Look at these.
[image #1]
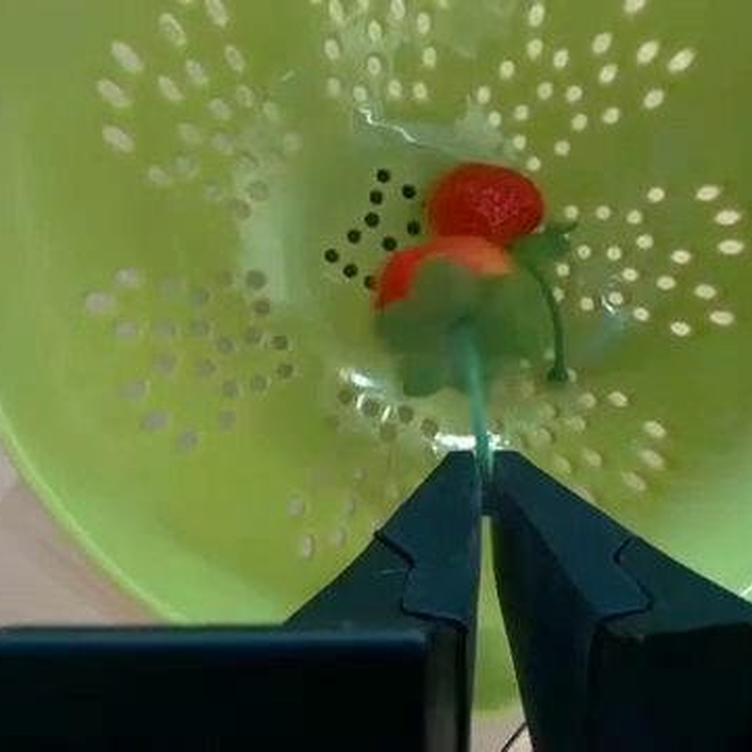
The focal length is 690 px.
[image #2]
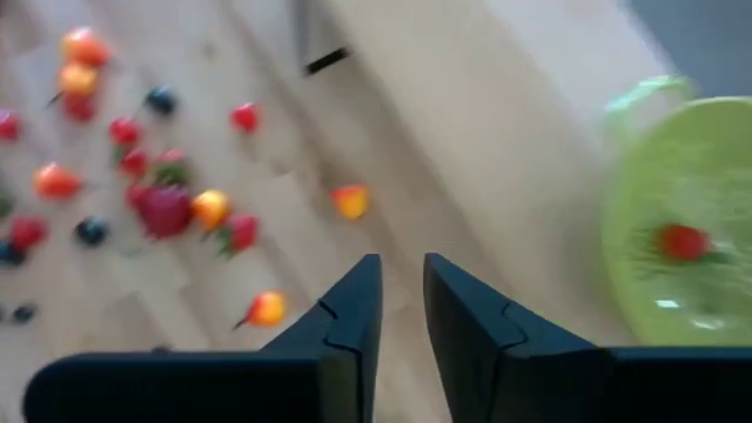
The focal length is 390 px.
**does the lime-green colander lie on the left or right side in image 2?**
Right.

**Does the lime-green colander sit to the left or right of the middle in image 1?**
Left.

